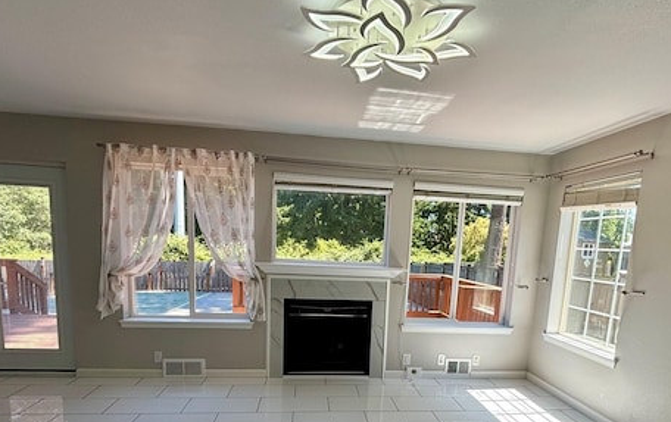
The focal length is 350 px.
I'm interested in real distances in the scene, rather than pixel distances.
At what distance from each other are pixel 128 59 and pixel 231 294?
2.25 m

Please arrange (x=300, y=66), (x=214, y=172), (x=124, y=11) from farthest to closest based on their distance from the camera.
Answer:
(x=214, y=172)
(x=300, y=66)
(x=124, y=11)

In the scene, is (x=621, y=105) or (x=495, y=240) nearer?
(x=621, y=105)

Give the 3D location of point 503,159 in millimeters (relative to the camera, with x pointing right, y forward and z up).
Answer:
(1784, 3641, 520)

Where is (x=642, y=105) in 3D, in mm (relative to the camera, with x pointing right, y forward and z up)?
(2062, 2314, 696)

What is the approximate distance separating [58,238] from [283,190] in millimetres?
2134

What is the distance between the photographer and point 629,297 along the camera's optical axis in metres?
2.53

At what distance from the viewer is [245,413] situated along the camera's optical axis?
104 inches

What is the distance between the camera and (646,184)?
252 centimetres

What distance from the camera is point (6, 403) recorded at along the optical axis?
2739mm

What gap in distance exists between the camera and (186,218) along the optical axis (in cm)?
349

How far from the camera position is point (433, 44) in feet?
5.61

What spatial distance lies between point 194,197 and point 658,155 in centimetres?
377

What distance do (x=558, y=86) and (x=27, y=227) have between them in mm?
4490

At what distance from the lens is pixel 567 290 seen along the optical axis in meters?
3.31

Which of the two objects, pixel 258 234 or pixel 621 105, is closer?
pixel 621 105

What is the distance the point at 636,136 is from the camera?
2661 millimetres

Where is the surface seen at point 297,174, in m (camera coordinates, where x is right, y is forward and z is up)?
(-0.35, 3.45, 0.33)

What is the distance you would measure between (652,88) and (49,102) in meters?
4.23

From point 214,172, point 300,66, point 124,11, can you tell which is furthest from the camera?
point 214,172

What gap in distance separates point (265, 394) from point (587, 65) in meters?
3.32

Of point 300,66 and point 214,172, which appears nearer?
point 300,66

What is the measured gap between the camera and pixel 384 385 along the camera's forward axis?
326 cm
